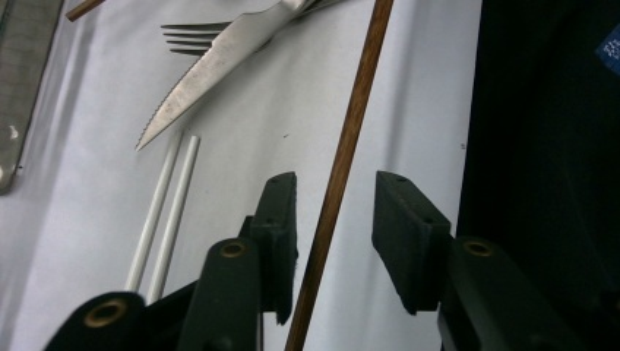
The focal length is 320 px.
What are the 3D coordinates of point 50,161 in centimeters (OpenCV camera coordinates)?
(-15.8, -0.9, 19.2)

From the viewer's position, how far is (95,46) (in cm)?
20.0

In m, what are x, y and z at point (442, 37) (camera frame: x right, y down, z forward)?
(0.079, -0.083, 0.188)

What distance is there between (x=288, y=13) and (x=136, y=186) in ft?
0.44

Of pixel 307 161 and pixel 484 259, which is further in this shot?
pixel 307 161

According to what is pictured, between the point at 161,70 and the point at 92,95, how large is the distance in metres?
0.05

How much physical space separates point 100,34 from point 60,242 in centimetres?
13.1

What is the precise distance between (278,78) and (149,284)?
5.55 inches

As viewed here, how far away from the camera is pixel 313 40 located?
192mm

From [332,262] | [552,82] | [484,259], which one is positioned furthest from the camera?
[552,82]

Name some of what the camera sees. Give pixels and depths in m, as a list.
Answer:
- fork (190, 35): 0.178 m
- serrated knife (212, 62): 0.175 m

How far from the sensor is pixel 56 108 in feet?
0.64

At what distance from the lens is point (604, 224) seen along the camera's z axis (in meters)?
0.18

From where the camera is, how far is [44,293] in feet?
0.60

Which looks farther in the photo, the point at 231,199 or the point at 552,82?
the point at 552,82

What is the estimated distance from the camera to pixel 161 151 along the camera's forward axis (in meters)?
0.19

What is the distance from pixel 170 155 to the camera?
187 millimetres

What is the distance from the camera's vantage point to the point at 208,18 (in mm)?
198
